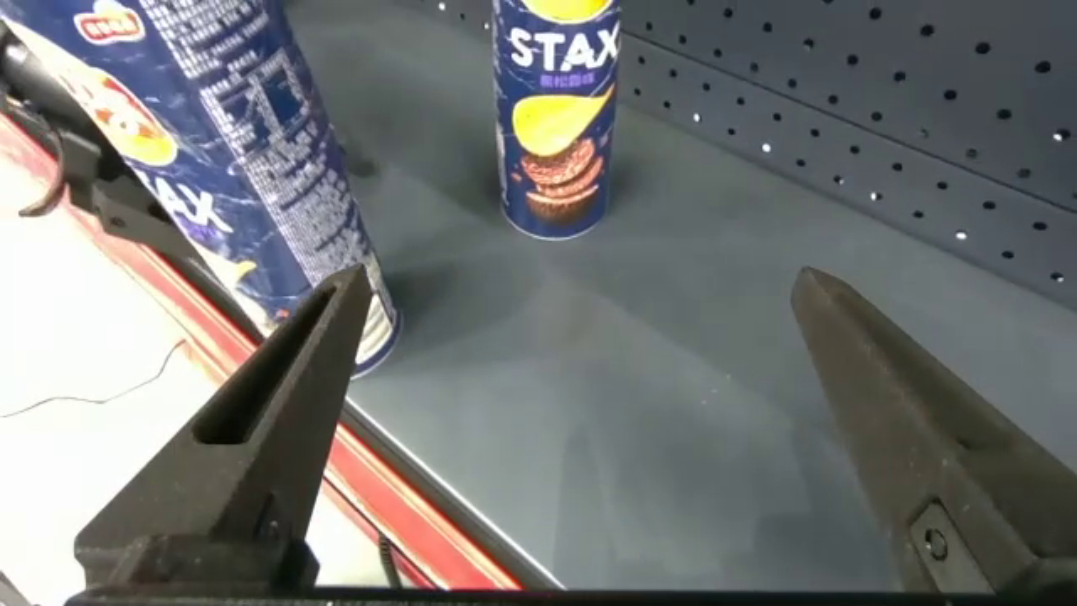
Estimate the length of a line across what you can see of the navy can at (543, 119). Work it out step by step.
Physical span ≈ 5.5 cm
Edge pixels: (498, 119), (613, 119)
Span in the image = 613 - 498 = 115 px
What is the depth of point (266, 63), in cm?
14.7
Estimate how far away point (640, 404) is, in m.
0.259
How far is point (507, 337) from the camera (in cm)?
28.3
